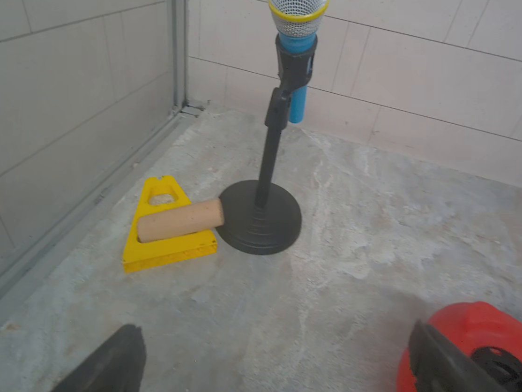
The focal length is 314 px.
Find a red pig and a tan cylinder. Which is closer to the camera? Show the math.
Red pig: pixel (479, 321), depth ≈ 22.3 cm
Tan cylinder: pixel (178, 222), depth ≈ 32.8 cm
Depths: 22.3 < 32.8
Answer: red pig
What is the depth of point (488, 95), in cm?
53.2
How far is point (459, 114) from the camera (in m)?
0.557
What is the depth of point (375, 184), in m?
0.487
